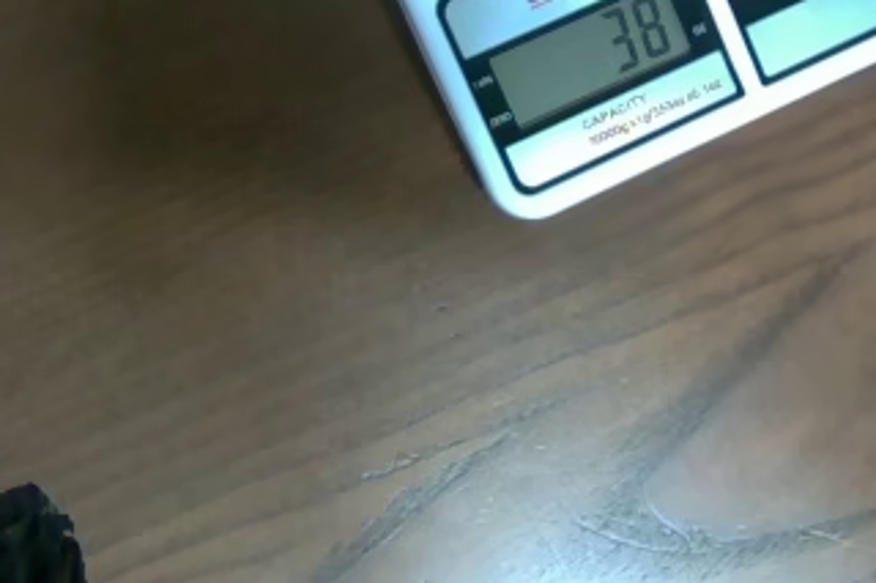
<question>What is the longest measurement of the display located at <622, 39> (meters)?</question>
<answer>0.051 m.</answer>
